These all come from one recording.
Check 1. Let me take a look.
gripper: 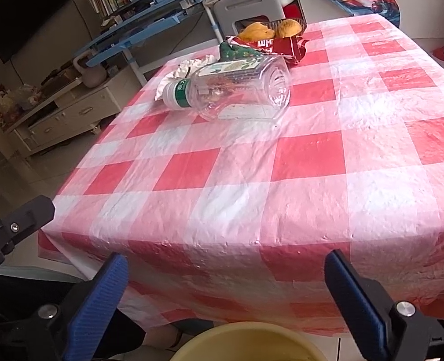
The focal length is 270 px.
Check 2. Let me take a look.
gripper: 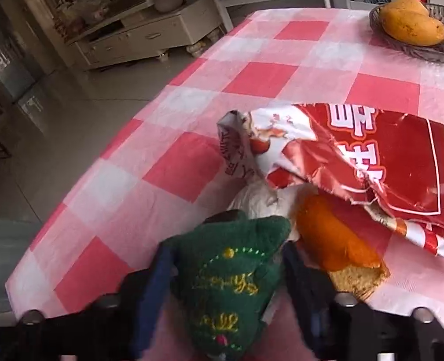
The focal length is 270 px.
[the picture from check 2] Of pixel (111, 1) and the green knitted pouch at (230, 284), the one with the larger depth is pixel (111, 1).
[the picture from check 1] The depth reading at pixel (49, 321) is 62 millimeters.
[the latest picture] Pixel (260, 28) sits 312 millimeters from the camera.
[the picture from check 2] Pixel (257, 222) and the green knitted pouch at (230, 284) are 27 millimeters apart.
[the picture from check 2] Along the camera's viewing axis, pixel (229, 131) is 134 millimeters out.
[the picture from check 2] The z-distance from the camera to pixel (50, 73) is 3431 millimeters.
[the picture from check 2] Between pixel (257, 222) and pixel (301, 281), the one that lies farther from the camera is pixel (257, 222).
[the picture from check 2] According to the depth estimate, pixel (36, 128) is 1975 millimeters from the camera.
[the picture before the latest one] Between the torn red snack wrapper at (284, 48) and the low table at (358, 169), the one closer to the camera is the low table.
